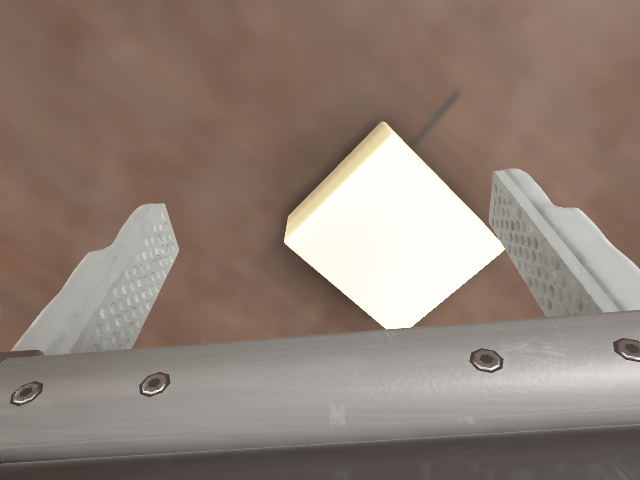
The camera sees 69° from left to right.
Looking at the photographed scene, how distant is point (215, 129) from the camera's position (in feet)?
0.87

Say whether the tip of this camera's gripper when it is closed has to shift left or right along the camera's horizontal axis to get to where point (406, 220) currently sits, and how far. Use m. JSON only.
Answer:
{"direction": "right", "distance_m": 0.042}

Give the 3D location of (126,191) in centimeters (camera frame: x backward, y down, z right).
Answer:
(-27.9, -2.9, -11.5)

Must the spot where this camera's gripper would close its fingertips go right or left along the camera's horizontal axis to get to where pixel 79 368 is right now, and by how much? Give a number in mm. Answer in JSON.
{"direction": "left", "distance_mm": 42}

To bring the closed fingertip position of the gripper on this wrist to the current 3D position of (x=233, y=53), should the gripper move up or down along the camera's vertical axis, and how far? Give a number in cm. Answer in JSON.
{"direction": "up", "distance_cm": 8.9}

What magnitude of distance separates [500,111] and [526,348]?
222 mm

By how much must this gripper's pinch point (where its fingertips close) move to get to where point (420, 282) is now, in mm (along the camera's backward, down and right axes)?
(-95, 33, 53)

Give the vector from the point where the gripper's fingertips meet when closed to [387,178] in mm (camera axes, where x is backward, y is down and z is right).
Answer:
(-72, -21, 31)

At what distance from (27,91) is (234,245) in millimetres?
141

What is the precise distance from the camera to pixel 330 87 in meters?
0.26

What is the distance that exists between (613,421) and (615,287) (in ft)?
0.15

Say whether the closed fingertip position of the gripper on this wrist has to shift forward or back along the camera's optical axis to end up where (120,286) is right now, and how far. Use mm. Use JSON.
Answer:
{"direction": "back", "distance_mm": 38}

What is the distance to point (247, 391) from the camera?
69 millimetres

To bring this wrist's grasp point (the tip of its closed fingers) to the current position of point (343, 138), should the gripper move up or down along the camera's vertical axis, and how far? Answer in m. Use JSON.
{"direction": "up", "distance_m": 0.048}

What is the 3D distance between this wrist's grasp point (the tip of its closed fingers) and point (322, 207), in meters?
0.08

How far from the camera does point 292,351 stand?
2.97 inches

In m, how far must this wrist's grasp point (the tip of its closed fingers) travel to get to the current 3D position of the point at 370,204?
0.08

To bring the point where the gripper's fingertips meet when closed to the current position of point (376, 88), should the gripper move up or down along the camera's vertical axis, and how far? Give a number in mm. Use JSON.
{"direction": "up", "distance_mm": 73}

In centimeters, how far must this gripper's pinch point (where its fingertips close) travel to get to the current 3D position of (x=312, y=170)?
11.6

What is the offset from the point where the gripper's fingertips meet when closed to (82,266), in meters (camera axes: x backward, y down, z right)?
(0.034, 0.017, -0.068)
